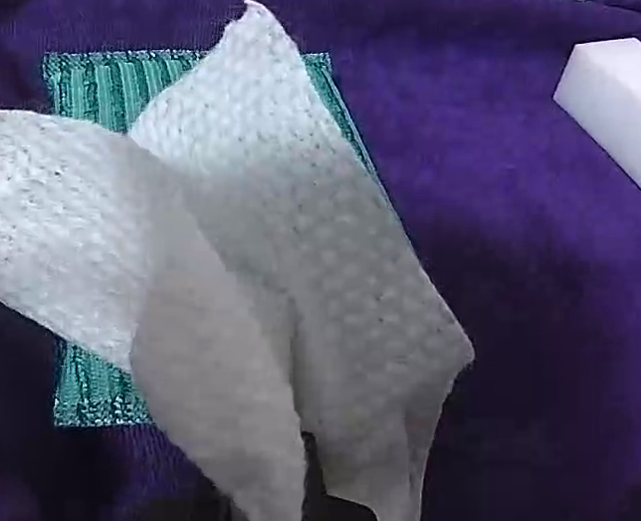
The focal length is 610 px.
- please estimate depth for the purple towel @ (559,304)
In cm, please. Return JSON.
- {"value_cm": 17.5}
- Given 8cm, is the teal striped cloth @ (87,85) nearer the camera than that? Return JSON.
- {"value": false}
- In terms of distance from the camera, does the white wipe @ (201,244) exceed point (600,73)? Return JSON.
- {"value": false}
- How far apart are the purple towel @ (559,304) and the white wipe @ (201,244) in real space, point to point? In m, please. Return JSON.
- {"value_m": 0.118}
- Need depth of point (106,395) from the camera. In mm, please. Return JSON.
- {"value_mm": 118}
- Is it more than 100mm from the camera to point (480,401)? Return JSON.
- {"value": true}
